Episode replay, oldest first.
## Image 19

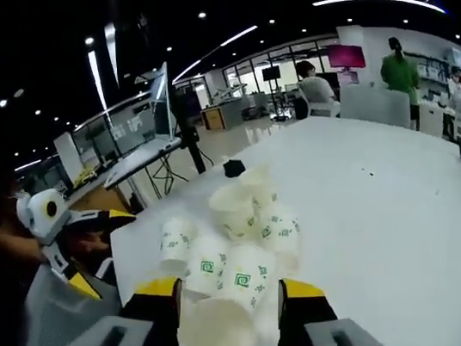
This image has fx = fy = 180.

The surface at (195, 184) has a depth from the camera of 0.60 m.
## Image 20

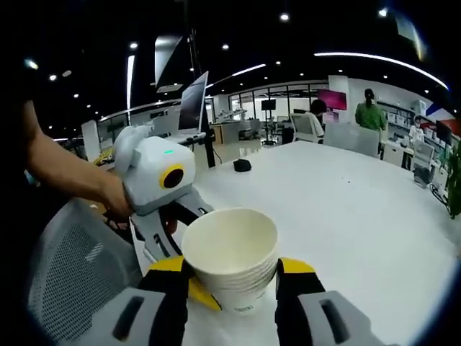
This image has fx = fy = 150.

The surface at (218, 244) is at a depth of 0.11 m.
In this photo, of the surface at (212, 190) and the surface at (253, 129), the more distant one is the surface at (253, 129).
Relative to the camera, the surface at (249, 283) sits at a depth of 0.09 m.
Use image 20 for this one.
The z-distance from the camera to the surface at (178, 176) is 0.15 m.
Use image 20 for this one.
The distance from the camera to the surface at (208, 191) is 0.49 m.
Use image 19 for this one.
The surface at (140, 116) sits 5.01 m from the camera.
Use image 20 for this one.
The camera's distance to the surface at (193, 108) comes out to 0.60 m.
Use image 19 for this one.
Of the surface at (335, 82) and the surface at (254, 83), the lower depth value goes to the surface at (335, 82).
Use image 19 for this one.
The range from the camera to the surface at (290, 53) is 4.09 m.
